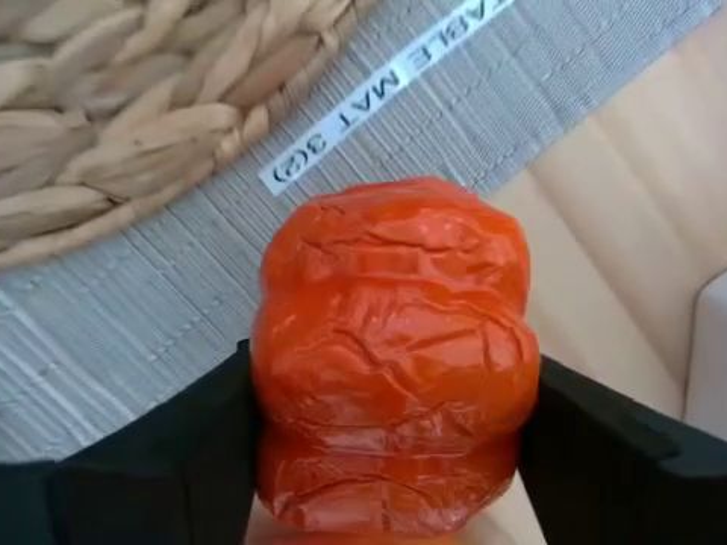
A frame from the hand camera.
* **the grey mat at pixel column 102, row 327 distance from the wrinkled orange-red fruit at pixel column 390, row 341 (m):** 0.121
* **viewer distance to the grey mat at pixel column 102, row 327 (m):** 0.157
* **the wrinkled orange-red fruit at pixel column 390, row 341 depth from viewpoint (m):** 0.077
* **line length the white label at pixel column 382, row 99 to pixel column 118, row 433 (m):** 0.126
* **camera-nearest of pixel column 132, row 82 and the white label at pixel column 382, row 99:** pixel column 132, row 82
* **pixel column 180, row 501 vs pixel column 503, row 250 nearer camera:** pixel column 180, row 501
